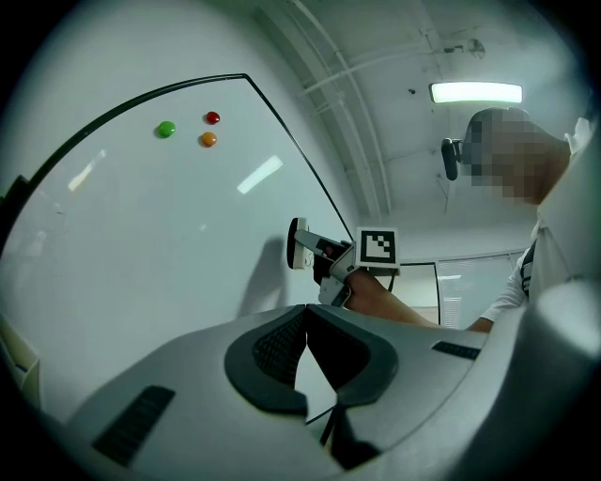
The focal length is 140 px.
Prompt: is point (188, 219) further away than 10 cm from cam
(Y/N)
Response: Y

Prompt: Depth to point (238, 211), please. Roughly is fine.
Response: approx. 26 cm

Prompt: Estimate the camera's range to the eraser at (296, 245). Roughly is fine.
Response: approx. 27 cm

